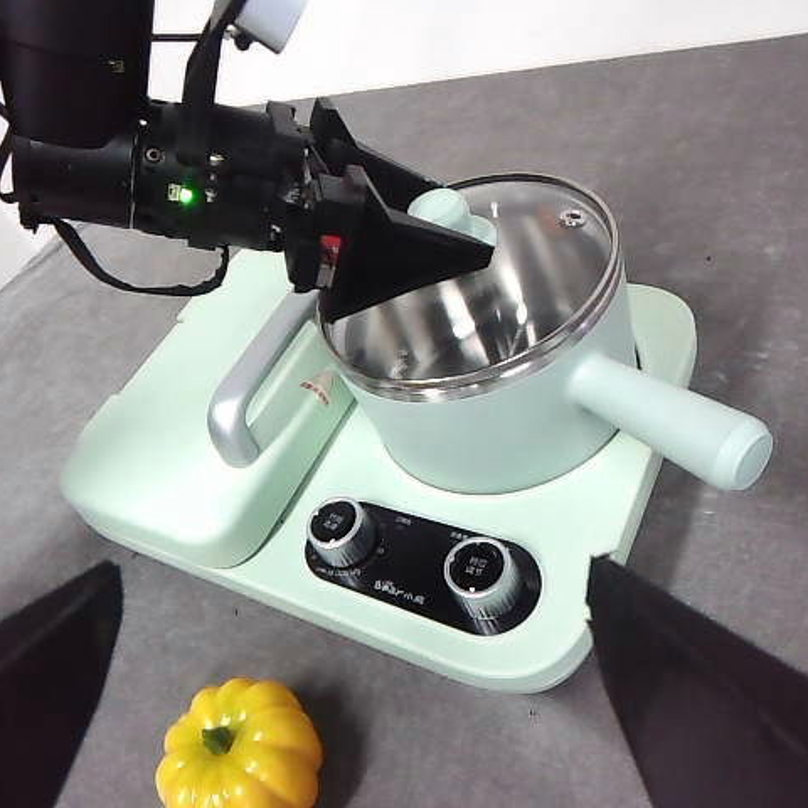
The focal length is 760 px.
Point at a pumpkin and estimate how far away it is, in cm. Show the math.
Pixel: (241, 749)
Opposite edges: (164, 743), (320, 743)
Size in the image = 320 - 164 = 156 px
Actual size: about 8.0 cm
Distance = focal length * actual size / size in the image = 760 * 8.0 / 156 = 39.0 cm
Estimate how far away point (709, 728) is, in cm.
8.6
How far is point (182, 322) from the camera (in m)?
0.580
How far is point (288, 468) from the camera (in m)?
0.445
